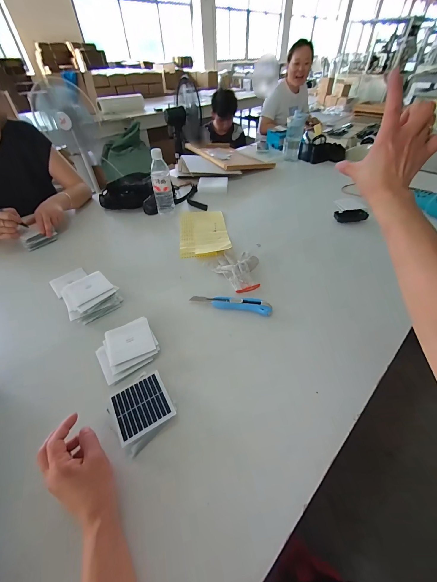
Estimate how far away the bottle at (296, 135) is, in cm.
125.9
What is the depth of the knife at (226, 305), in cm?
56.4
